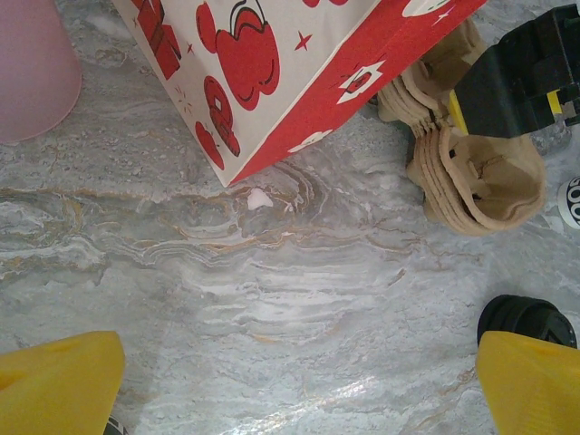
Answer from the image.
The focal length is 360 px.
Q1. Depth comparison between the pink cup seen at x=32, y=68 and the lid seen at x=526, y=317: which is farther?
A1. the lid

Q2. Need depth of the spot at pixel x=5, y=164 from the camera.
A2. 9.5 inches

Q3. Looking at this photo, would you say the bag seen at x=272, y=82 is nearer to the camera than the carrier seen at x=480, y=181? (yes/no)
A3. yes

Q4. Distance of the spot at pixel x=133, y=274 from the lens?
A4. 10.1 inches

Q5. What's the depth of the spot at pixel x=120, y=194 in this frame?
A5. 10.3 inches

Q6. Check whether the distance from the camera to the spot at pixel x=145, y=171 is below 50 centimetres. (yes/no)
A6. yes

